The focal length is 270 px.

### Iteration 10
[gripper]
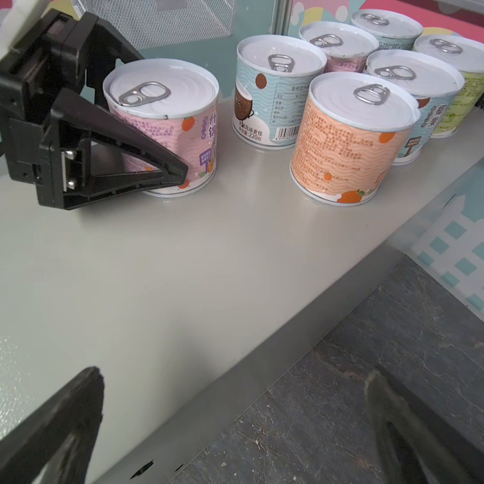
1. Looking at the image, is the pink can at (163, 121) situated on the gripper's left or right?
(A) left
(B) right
(A)
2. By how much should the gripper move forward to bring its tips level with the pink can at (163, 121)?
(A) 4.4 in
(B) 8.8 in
(A)

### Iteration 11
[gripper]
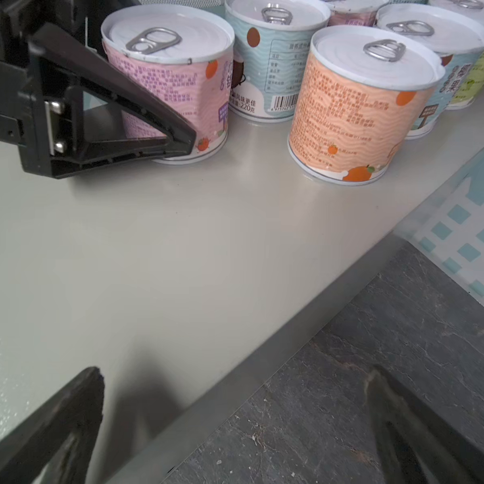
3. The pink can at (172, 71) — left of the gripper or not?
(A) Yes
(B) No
(A)
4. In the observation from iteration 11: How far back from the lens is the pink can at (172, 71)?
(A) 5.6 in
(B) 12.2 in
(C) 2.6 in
(A)
